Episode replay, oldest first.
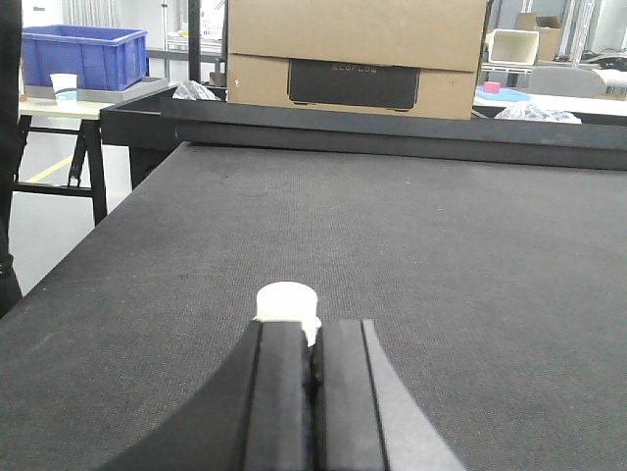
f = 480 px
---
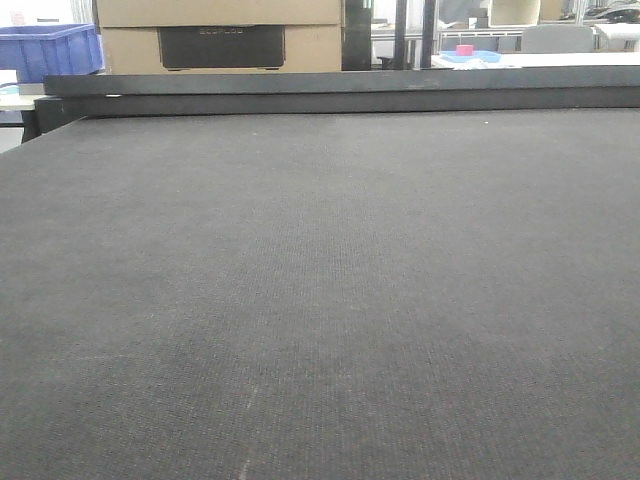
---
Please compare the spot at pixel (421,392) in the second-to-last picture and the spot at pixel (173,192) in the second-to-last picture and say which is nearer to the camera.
The closer one is the spot at pixel (421,392) in the second-to-last picture.
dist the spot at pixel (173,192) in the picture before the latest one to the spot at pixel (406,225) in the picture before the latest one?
Just about 31.5cm.
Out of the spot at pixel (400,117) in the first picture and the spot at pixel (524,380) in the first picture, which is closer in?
It's the spot at pixel (524,380) in the first picture.
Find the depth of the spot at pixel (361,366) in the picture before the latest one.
Somewhere near 9.1cm.
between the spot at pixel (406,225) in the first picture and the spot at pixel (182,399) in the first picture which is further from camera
The spot at pixel (406,225) in the first picture is deeper.
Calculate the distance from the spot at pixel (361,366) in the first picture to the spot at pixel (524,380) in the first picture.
I'd say 29.5cm.
